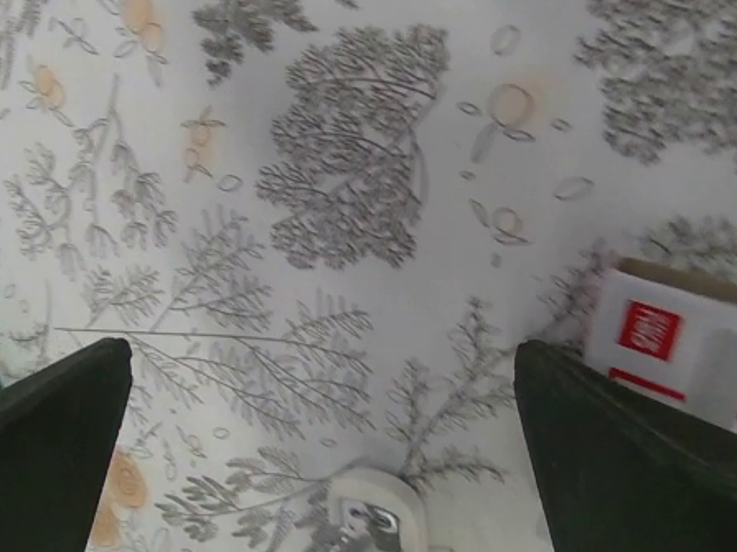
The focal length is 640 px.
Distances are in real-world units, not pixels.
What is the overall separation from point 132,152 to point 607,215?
0.150 m

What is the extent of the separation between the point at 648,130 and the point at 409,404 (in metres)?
0.092

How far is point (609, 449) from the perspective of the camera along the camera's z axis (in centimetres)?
10.2

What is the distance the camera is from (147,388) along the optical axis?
9.43 inches

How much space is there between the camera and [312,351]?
19.1 centimetres

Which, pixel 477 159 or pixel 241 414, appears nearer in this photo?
pixel 477 159

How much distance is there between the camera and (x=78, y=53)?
211 mm

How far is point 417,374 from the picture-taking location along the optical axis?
0.173 metres

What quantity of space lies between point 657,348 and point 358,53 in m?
0.096

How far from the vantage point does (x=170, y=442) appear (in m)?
0.241

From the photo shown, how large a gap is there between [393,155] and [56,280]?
16.6 centimetres

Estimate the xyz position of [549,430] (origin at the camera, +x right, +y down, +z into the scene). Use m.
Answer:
(0.036, 0.031, 0.130)

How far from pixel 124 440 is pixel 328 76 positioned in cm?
17.6

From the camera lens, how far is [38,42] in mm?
221

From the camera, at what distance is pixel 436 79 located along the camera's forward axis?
0.487 feet

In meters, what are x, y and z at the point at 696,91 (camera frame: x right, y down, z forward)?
(0.062, -0.035, 0.123)

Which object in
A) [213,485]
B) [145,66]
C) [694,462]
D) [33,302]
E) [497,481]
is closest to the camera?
[694,462]

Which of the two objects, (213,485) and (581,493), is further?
(213,485)

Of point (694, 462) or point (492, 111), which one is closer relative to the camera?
point (694, 462)

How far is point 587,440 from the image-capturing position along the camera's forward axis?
11.1 centimetres

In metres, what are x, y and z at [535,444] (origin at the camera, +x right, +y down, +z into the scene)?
(0.035, 0.036, 0.139)

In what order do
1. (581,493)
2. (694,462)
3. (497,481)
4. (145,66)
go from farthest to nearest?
(145,66), (497,481), (581,493), (694,462)

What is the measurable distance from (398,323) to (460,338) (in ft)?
0.059
